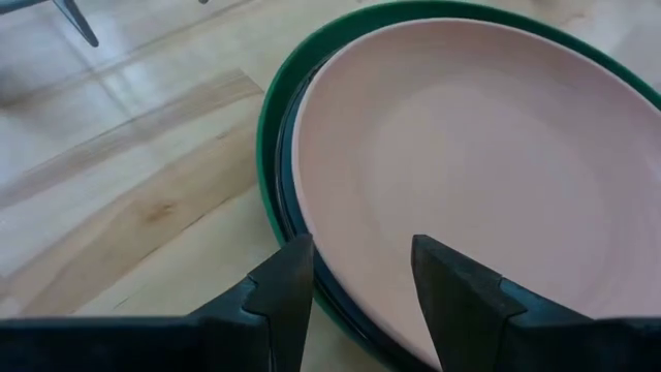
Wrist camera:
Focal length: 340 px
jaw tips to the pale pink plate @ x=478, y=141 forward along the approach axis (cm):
9.8
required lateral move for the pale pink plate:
right
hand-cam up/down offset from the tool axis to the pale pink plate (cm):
up by 1.5
